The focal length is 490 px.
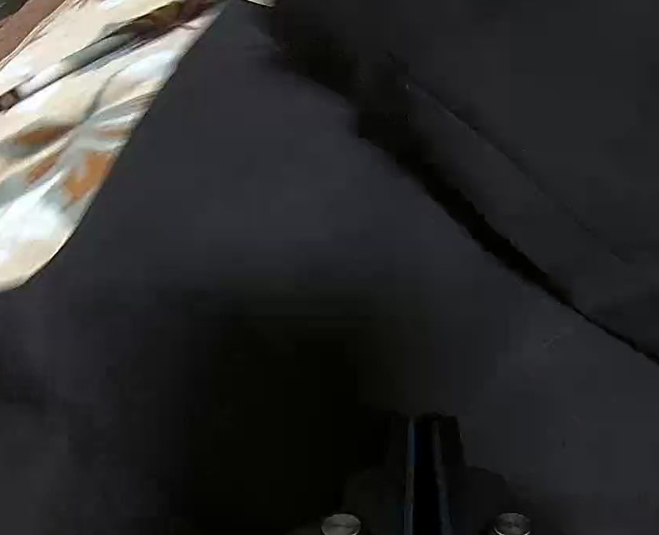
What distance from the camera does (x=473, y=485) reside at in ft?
0.28

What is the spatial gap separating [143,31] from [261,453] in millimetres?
379

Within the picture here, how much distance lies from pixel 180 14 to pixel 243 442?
0.38 m

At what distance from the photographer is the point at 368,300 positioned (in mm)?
133

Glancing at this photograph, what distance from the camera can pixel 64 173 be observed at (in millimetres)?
255

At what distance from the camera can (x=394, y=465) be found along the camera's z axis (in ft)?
0.31

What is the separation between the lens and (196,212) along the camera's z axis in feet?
0.52

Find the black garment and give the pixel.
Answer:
[500, 153]

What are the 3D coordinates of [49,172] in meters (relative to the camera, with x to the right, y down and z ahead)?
(-0.174, -0.060, 0.259)

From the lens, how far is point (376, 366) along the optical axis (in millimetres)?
123

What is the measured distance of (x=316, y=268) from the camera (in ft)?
0.46

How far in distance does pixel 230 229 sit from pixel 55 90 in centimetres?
30.5

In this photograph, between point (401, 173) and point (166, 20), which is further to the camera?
point (166, 20)

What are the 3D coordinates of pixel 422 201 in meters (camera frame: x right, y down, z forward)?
(0.028, -0.021, 0.148)

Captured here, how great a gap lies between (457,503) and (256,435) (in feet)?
0.18

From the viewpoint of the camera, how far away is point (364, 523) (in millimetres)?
75

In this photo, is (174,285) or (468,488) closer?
(468,488)
